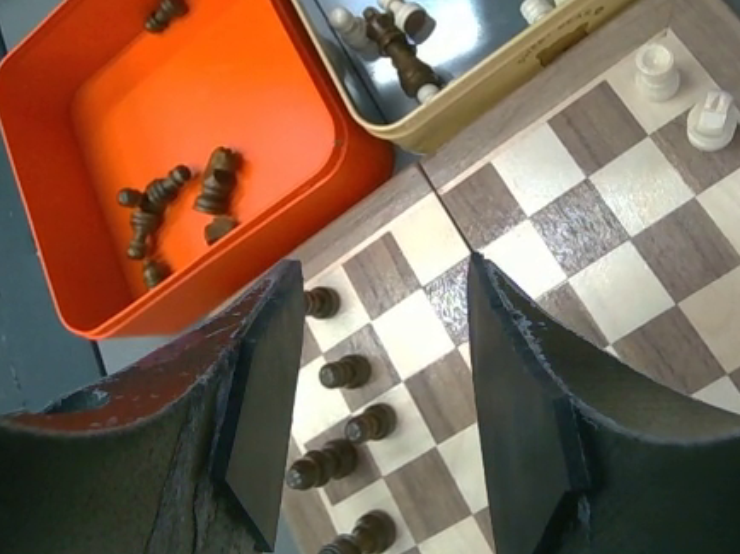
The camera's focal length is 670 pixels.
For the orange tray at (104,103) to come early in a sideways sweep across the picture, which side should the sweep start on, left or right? left
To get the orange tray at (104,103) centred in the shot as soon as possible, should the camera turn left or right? left
